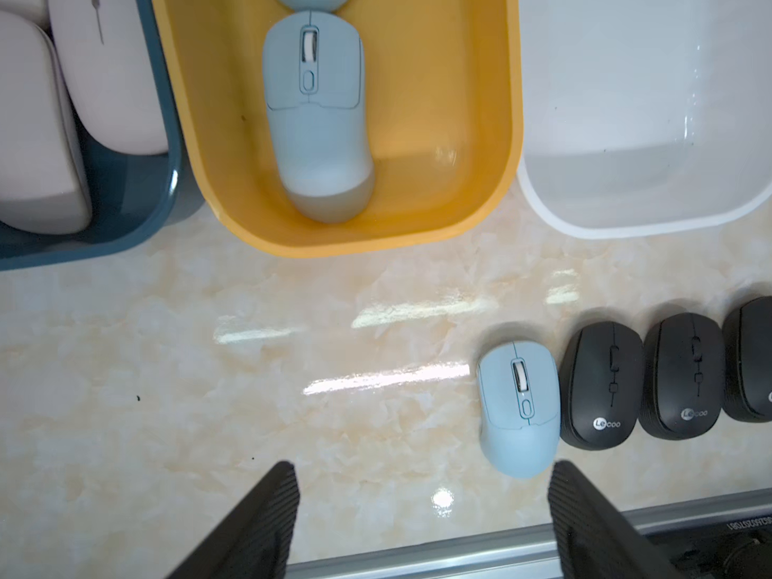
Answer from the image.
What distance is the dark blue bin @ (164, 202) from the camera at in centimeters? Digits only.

17.2

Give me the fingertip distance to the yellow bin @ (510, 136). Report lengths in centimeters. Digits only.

14.9

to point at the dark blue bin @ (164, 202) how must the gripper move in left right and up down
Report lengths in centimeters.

12.7 left, 4.2 up

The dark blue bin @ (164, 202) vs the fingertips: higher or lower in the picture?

higher

